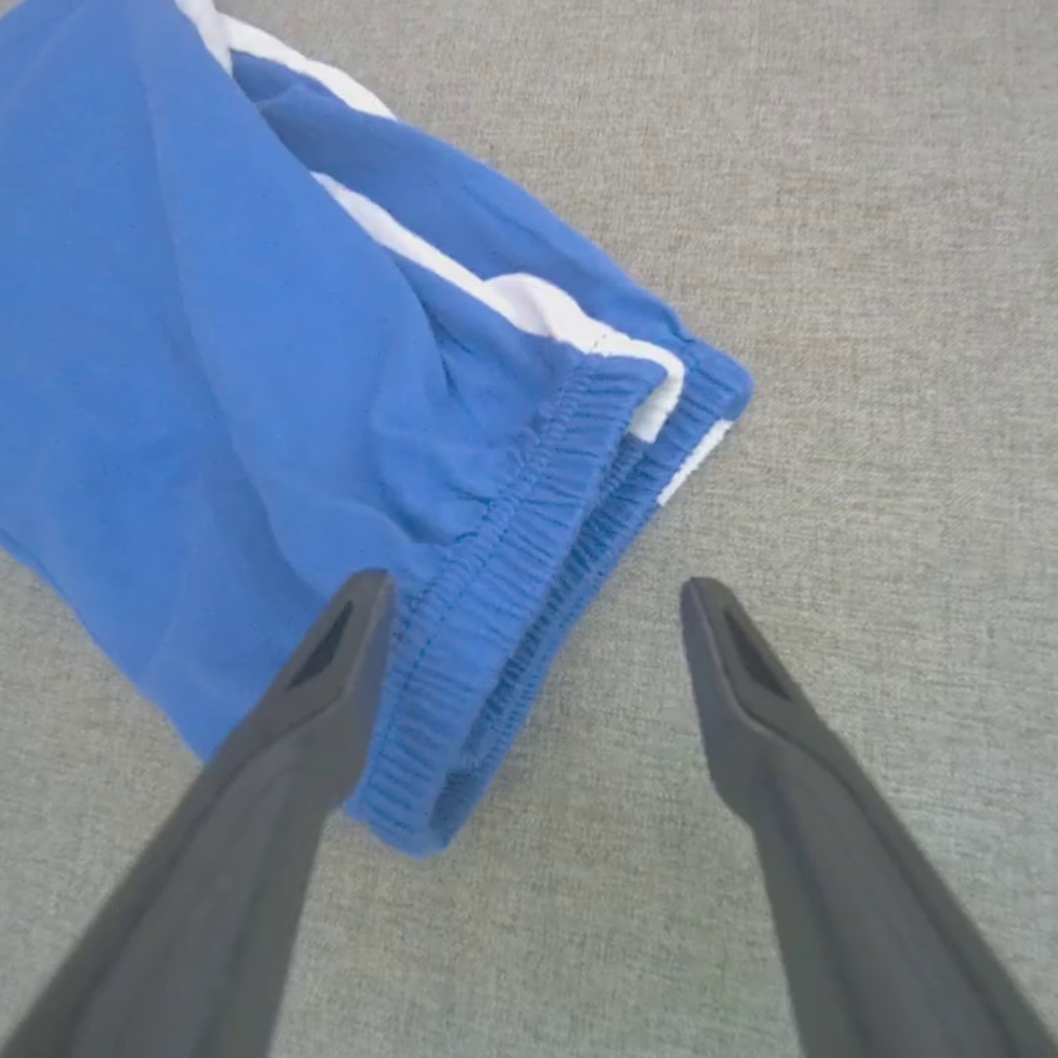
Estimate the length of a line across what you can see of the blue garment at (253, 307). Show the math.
True span ≈ 13.2 cm
Endpoints: (60, 594), (385, 111)
Span in the image = sqrt((385 - 60)^2 + (594 - 111)^2) = 582 px
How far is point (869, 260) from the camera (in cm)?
16.6
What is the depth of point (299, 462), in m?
0.137
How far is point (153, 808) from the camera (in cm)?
16.9
